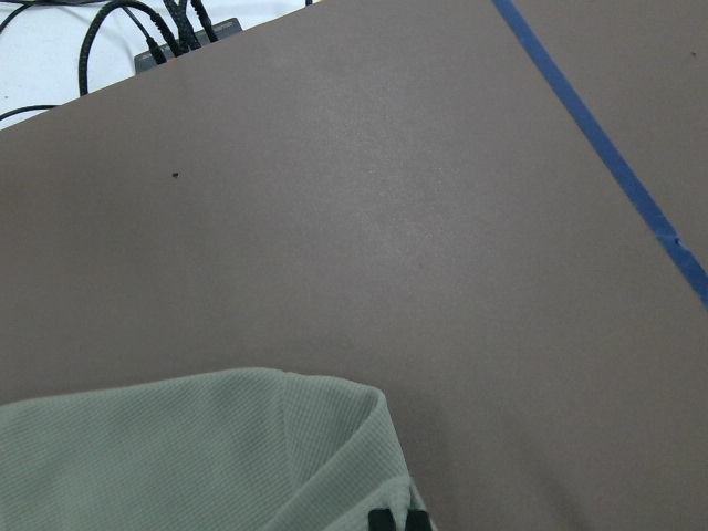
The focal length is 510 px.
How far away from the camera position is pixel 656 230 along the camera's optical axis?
0.249 metres

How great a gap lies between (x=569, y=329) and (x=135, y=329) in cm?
20.9

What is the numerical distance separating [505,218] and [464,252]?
28 mm

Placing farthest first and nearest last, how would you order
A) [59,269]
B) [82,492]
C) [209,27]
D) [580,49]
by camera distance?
[209,27] → [580,49] → [59,269] → [82,492]

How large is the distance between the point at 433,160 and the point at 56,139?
219mm

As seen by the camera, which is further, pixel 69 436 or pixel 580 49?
pixel 580 49

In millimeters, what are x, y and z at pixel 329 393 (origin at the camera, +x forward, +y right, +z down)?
(223, -11, 56)

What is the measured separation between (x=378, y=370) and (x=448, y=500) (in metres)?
0.062

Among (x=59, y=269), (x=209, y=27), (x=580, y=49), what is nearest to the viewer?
(x=59, y=269)

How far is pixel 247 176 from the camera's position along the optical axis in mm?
280

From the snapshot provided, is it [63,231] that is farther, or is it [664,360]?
[63,231]

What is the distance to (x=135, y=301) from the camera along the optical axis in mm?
260

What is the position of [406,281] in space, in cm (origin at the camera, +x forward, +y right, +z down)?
(25.1, 2.5, 0.9)

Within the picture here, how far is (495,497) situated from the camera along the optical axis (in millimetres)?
215

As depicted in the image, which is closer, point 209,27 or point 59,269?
point 59,269

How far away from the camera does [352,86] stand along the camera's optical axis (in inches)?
11.61

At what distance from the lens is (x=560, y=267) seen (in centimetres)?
24.7

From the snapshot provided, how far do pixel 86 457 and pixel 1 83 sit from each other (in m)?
0.389

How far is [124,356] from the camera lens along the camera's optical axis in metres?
0.250

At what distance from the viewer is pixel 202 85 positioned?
304mm

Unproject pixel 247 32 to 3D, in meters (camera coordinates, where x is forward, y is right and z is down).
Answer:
(0.316, -0.067, -0.143)

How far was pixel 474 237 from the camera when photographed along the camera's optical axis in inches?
10.08

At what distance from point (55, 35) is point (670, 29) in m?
0.498
